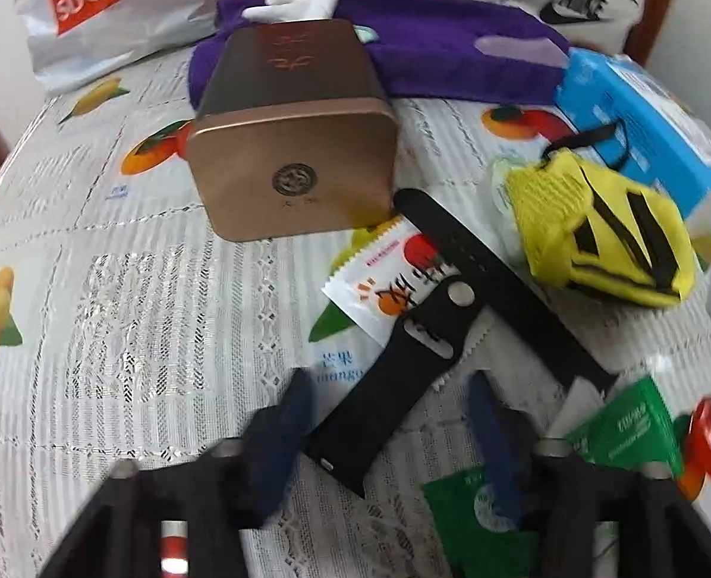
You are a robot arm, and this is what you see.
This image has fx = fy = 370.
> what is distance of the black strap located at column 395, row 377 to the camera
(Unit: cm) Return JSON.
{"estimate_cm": 12.7}
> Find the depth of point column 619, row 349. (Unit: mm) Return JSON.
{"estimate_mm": 134}
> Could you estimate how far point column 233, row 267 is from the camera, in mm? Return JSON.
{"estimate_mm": 155}
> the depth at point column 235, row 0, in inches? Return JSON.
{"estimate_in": 10.9}
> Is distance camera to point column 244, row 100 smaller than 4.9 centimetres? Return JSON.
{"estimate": false}
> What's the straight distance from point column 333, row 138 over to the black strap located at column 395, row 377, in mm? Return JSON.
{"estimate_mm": 89}
